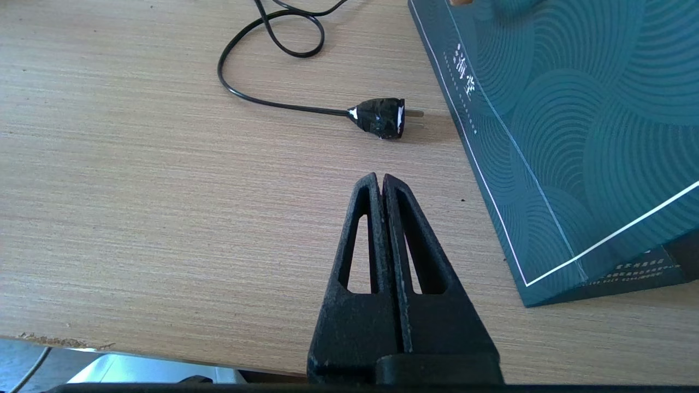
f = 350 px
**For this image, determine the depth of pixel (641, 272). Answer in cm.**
19.9 cm.

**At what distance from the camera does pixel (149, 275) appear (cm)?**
22.2 cm.

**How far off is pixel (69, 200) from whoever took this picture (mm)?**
246 mm.

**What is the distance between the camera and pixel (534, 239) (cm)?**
19.6 cm.

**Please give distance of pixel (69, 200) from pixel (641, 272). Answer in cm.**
37.0 cm.

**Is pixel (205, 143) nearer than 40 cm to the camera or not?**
Yes.

